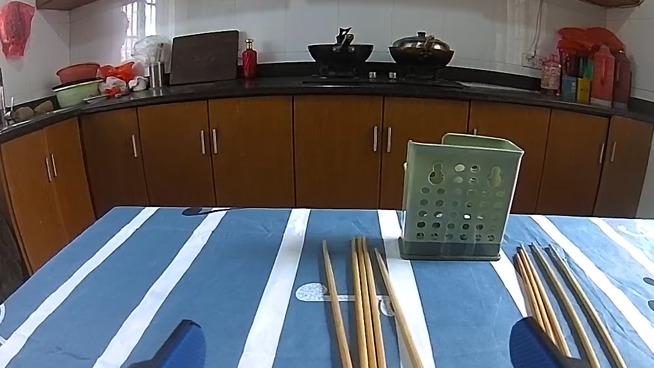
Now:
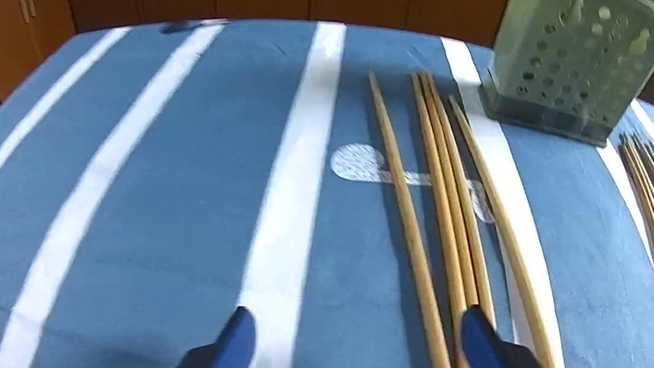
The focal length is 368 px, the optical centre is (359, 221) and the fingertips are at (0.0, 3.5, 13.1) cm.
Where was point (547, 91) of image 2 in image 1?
[437, 231]
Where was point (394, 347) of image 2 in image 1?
out of view
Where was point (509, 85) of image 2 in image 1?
[409, 234]
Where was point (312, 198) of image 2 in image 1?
[283, 311]
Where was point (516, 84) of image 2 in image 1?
[414, 232]
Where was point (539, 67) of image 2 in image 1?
[427, 216]
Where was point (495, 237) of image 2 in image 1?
[394, 322]
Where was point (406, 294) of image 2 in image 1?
[334, 353]
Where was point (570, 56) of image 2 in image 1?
[446, 203]
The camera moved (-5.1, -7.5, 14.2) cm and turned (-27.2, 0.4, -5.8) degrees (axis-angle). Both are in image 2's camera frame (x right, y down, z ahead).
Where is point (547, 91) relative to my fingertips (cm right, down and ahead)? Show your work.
Match in image 1: (437, 231)
Lens distortion: too large to triangulate
Depth by eye ≈ 25.4 cm
Right of the camera ≈ 15.0 cm
Down from the camera ≈ -10.5 cm
Offset = (right, down, depth) − fingertips = (15.0, -10.5, 25.4) − (0.0, 3.5, 13.1) = (15.0, -14.0, 12.3) cm
Between the fingers? no
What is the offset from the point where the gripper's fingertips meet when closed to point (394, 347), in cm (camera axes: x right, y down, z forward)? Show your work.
Match in image 1: out of view, so can't triangulate
Depth by eye ≈ 15.7 cm
Right of the camera ≈ 1.5 cm
Down from the camera ≈ 5.6 cm
Offset = (right, down, depth) − fingertips = (1.5, 5.6, 15.7) − (0.0, 3.5, 13.1) = (1.5, 2.1, 2.6) cm
Between the fingers? no
